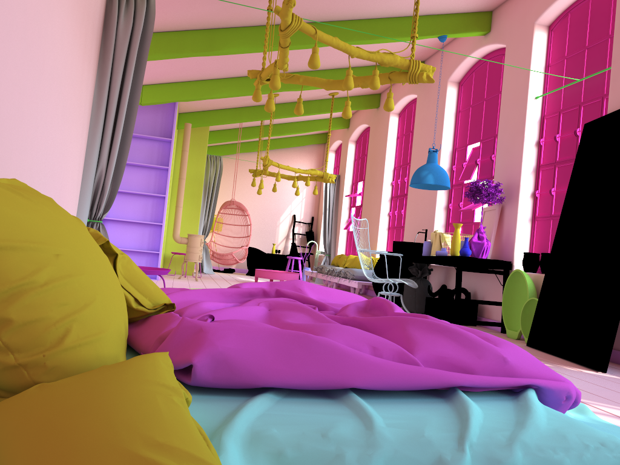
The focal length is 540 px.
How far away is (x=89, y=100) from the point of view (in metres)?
4.15

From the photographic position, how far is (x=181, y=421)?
3.57 ft

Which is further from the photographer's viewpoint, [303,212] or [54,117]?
[303,212]

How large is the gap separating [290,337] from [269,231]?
13181mm

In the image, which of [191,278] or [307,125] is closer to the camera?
[191,278]

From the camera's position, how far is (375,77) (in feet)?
15.5

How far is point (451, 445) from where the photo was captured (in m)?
1.43

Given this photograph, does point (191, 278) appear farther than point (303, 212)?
No

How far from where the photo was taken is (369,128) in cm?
1216

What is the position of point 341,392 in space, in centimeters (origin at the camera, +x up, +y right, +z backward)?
(-47, 10, -166)

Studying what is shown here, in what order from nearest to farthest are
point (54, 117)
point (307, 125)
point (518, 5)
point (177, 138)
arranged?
point (54, 117) < point (518, 5) < point (177, 138) < point (307, 125)

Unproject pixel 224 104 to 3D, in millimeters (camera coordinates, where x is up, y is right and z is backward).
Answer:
(2491, -1579, -9964)

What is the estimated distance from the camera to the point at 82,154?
4.09 meters

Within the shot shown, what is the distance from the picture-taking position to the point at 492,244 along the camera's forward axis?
636 centimetres

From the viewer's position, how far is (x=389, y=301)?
91.7 inches

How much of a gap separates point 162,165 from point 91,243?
7.74 meters

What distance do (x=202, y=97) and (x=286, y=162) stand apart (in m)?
6.75

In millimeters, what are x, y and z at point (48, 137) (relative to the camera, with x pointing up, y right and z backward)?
(578, -1497, -3076)

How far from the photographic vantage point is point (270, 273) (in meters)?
10.2

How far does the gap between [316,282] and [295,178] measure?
3.60m

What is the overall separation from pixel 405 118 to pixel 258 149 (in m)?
3.04

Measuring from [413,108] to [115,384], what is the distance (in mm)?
9458

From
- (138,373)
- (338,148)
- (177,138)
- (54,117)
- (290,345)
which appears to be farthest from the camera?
(338,148)
